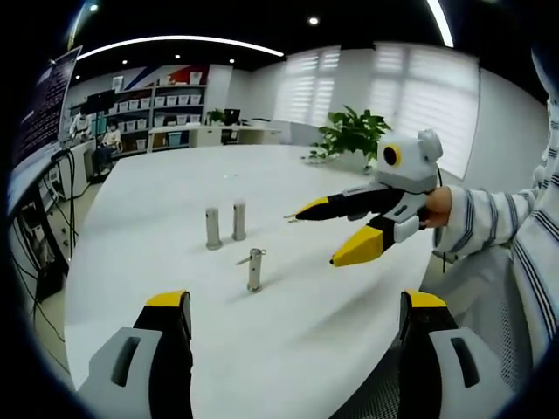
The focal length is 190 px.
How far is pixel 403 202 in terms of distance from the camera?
6.87 inches

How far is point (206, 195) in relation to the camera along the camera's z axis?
1.415 ft

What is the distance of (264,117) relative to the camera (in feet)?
13.94

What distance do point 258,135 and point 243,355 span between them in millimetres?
3454

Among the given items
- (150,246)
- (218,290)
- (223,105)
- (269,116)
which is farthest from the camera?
(223,105)

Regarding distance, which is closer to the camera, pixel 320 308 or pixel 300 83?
pixel 320 308

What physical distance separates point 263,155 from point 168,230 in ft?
2.38

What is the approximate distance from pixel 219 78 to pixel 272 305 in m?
5.83

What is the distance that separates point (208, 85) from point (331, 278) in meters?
5.62

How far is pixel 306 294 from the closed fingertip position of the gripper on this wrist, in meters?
0.12

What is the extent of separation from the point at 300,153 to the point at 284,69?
147.74 inches

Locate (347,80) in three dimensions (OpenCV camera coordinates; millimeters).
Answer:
(914, -2206, 2378)

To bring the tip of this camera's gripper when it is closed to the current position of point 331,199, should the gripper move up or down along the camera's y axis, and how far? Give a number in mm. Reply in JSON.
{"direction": "up", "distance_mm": 75}

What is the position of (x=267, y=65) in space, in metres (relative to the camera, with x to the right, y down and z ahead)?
(-0.655, -4.054, 3.796)

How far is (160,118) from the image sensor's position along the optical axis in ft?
11.04

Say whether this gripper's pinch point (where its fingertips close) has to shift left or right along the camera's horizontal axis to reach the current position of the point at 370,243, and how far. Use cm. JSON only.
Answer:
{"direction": "right", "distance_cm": 5.9}

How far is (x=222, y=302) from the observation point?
195 millimetres

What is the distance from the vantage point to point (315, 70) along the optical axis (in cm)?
277.3

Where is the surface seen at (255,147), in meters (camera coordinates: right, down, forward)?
(-0.231, -0.422, 1.111)

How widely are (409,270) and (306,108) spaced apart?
11.878 feet

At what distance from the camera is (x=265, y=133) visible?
3.07m

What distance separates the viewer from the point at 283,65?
338.8cm

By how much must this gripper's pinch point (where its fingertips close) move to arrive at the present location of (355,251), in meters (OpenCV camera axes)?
(0.046, -0.030, 0.019)

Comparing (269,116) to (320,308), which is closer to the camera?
(320,308)

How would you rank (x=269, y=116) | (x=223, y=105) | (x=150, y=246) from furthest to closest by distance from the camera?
(x=223, y=105)
(x=269, y=116)
(x=150, y=246)

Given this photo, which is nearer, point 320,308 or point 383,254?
point 320,308

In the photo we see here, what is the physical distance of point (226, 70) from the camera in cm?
393.0
